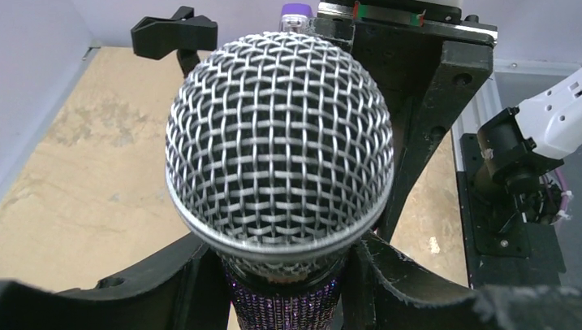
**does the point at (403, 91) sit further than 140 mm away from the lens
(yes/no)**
yes

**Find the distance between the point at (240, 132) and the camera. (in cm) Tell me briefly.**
The point at (240, 132) has a depth from the camera of 7.1 cm.

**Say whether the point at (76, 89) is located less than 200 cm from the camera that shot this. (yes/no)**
yes

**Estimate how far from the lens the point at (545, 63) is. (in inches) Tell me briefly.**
From the viewpoint of this photo, the point at (545, 63) is 24.8 in away.

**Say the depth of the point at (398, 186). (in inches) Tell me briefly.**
In this image, the depth of the point at (398, 186) is roughly 7.4 in.

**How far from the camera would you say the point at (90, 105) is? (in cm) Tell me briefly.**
The range from the camera to the point at (90, 105) is 65.9 cm.

